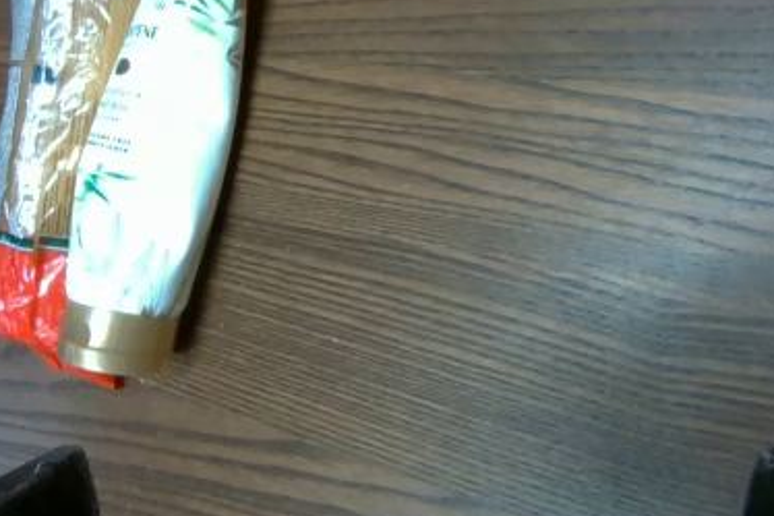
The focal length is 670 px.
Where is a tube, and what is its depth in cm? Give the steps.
Position in the image: (162, 127)
Edges: (98, 113), (229, 146)
Size in the image = sqrt((229 - 98)^2 + (146 - 113)^2) = 135 px
Real size: about 5.7 cm
Distance = focal length * real size / size in the image = 670 * 5.7 / 135 = 28.3 cm
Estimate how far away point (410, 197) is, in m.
0.275
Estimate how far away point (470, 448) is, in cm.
26.0
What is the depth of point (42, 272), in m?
0.305
